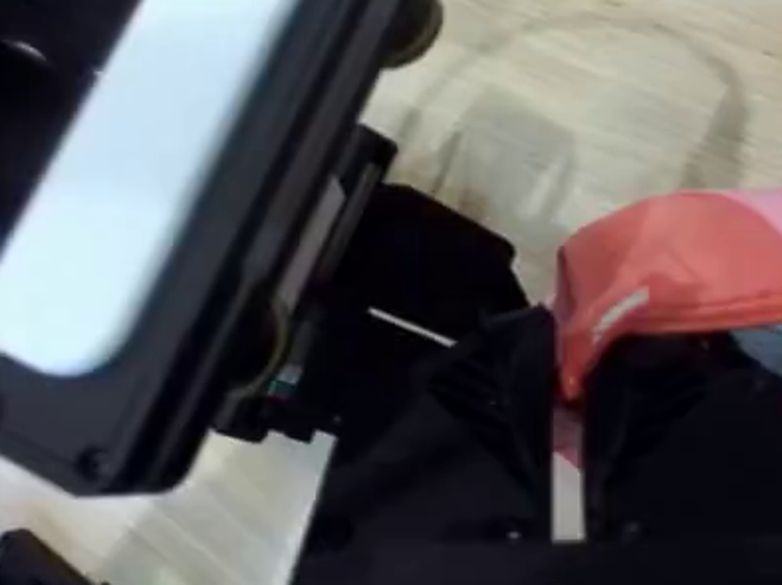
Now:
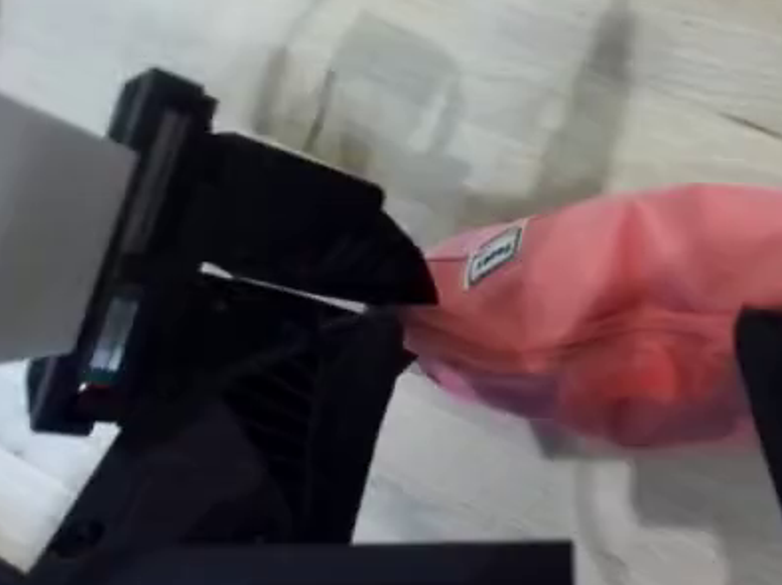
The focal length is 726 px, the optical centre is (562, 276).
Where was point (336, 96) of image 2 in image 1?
[460, 155]
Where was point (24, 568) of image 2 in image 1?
[99, 579]
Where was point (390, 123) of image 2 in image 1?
[507, 185]
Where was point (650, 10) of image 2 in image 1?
[766, 102]
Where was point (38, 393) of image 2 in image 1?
[229, 398]
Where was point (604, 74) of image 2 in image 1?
[719, 156]
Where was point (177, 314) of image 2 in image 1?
[350, 335]
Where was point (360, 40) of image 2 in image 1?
[487, 107]
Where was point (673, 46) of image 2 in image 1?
out of view
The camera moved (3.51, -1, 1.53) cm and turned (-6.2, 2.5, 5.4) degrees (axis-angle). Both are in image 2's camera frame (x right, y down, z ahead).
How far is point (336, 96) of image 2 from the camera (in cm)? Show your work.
In image 1: (460, 155)
Lens distortion: small
Corrected for the turn = (460, 155) rotated by (6.2, -2.5, -5.4) degrees = (410, 83)
Shift in x = 410 - 336 = 74 px
Pixels from centre = 410 - 562 = -152 px
Depth = (focal length * move right - pixels from centre * move ahead) / shift = (726 * 3.51 - (-152) * 1.53) / 74 = (2548.26 - (-232.56)) / 74 = 2780.82 / 74 = 37.6 cm
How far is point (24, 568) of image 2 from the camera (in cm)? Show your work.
In image 1: (99, 579)
Lens distortion: small
Corrected for the turn = (99, 579) rotated by (6.2, -2.5, -5.4) degrees = (101, 540)
Shift in x = 101 - 24 = 77 px
Pixels from centre = 101 - 562 = -461 px
Depth = (focal length * move right - pixels from centre * move ahead) / shift = (726 * 3.51 - (-461) * 1.53) / 77 = (2548.26 - (-705.33)) / 77 = 3253.59 / 77 = 42.3 cm
